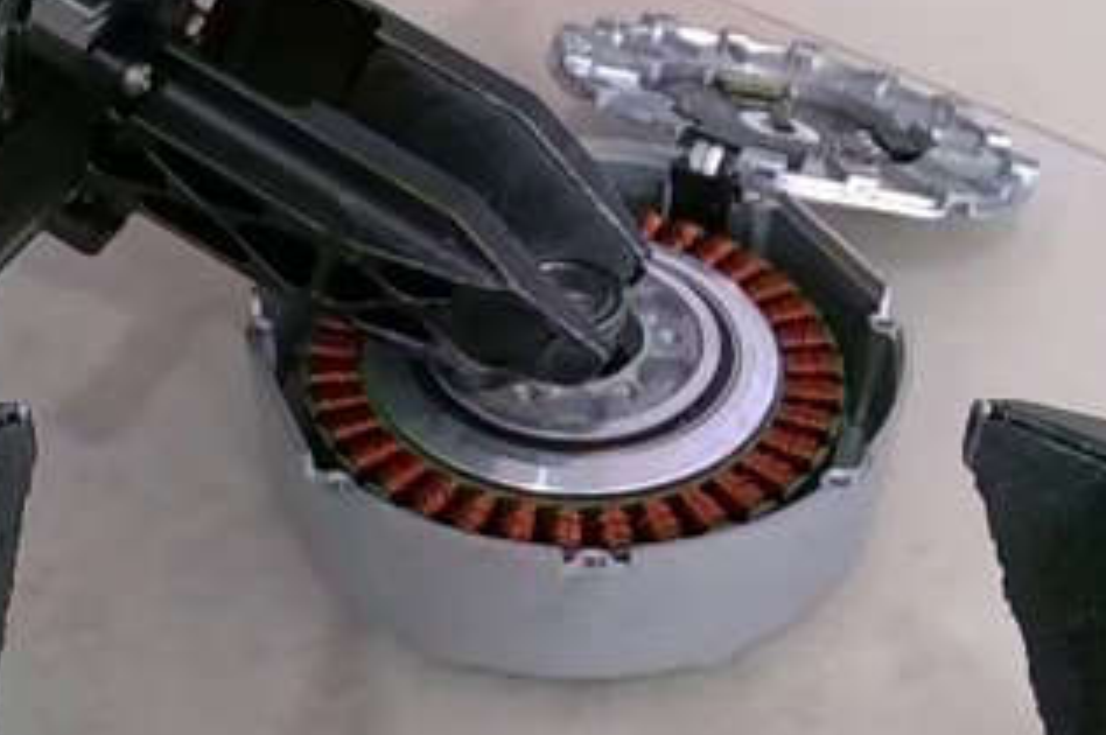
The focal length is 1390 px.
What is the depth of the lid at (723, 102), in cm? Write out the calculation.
Actual size: about 9.1 cm
Endpoints: (549, 65), (1038, 171)
Size in the image = sqrt((1038 - 549)^2 + (171 - 65)^2) = 500 px
Depth = focal length * actual size / size in the image = 1390 * 9.1 / 500 = 25.3 cm
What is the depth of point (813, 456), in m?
0.181
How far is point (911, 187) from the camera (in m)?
0.240
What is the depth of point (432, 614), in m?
0.181
